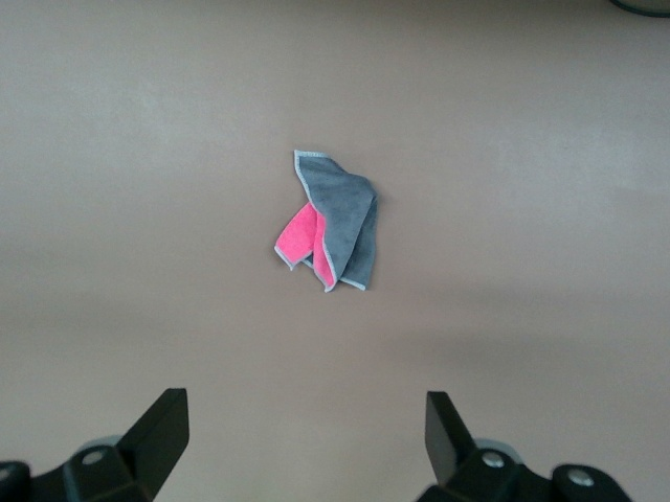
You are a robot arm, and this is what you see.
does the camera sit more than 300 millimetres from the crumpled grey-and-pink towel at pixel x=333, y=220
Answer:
Yes
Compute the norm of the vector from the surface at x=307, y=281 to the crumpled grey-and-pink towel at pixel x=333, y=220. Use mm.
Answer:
106 millimetres
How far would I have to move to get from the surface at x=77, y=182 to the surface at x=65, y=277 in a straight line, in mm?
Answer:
139 millimetres
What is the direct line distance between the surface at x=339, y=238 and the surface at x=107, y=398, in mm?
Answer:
434 millimetres
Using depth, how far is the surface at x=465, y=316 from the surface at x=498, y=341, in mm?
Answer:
65 millimetres
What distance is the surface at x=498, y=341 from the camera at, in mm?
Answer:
600 millimetres
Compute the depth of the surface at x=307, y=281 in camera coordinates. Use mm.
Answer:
585 millimetres
